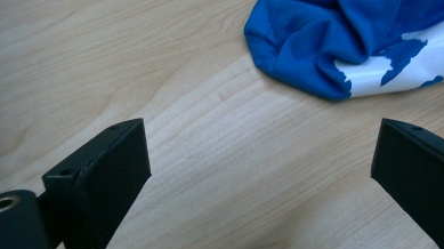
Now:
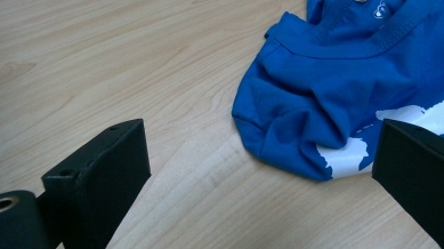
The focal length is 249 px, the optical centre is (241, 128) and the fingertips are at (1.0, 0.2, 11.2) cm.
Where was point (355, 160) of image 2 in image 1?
[377, 75]
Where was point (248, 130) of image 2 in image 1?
[260, 48]
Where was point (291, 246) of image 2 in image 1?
[302, 160]
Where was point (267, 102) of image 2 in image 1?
[284, 15]
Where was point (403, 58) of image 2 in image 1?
out of view
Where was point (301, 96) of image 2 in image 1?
[323, 7]
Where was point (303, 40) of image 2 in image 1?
out of view
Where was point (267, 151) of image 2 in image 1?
[281, 66]
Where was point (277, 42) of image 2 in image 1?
out of view
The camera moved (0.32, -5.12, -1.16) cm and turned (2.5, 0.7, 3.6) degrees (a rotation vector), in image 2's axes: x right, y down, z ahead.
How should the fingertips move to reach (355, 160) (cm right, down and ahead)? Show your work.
Same point in image 1: (377, 75)
Lens distortion: small
With the camera's turn undone = (377, 75) rotated by (-2.5, -0.7, -3.6) degrees = (369, 78)
Shift in y = 78 - 160 = -82 px
Pixels from centre = 78 - 128 = -50 px
Depth = (focal length * move down - pixels from centre * move ahead) / shift = (249 * (-5.12) - (-50) * (-1.16)) / (-82) = (-1274.88 - 58) / (-82) = -1332.88 / (-82) = 16.3 cm
Right of the camera = (x - centre x) * depth / focal length = (355 - 241) * 16.3 / 249 = 7.5 cm
Down from the camera = (y - centre y) * depth / focal length = (160 - 128) * 16.3 / 249 = 2.1 cm
From the fingertips = (right, down, depth) - fingertips = (7.5, 2.1, 16.3) - (1.0, 0.2, 11.2) = (6.5, 1.9, 5.1) cm
Between the fingers? no
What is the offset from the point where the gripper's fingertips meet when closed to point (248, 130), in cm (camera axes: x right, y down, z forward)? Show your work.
Same point in image 1: (260, 48)
Lens distortion: small
With the camera's turn undone = (260, 48) rotated by (-2.5, -0.7, -3.6) degrees = (252, 59)
Shift in y = 59 - 130 = -71 px
Pixels from centre = 59 - 128 = -69 px
Depth = (focal length * move down - pixels from centre * move ahead) / shift = (249 * (-5.12) - (-69) * (-1.16)) / (-71) = (-1274.88 - 80.04) / (-71) = -1354.92 / (-71) = 19.1 cm
Right of the camera = (x - centre x) * depth / focal length = (248 - 241) * 19.1 / 249 = 0.5 cm
Down from the camera = (y - centre y) * depth / focal length = (130 - 128) * 19.1 / 249 = 0.2 cm
From the fingertips = (right, down, depth) - fingertips = (0.5, 0.2, 19.1) - (1.0, 0.2, 11.2) = (-0.5, 0.0, 7.9) cm
Between the fingers? no
